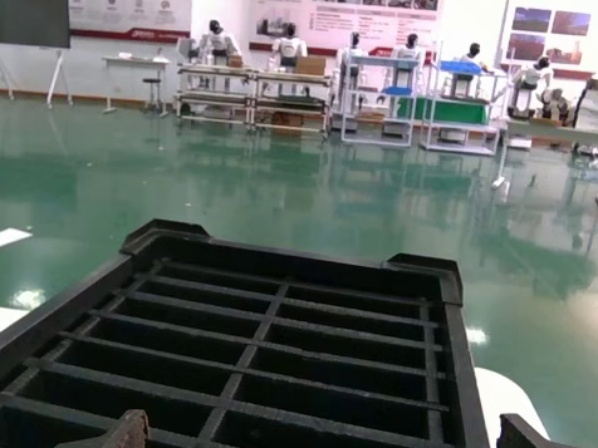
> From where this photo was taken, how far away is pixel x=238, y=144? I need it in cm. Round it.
Around 558 centimetres.
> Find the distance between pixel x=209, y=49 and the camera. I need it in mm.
Pixel x=209, y=49 sits about 6098 millimetres away.
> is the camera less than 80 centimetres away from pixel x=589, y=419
No.
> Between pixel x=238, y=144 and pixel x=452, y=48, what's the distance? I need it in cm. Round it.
They're about 306 centimetres apart.
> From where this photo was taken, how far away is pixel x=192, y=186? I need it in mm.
Roughly 3972 millimetres from the viewpoint.
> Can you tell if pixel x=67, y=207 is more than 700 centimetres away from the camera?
No.
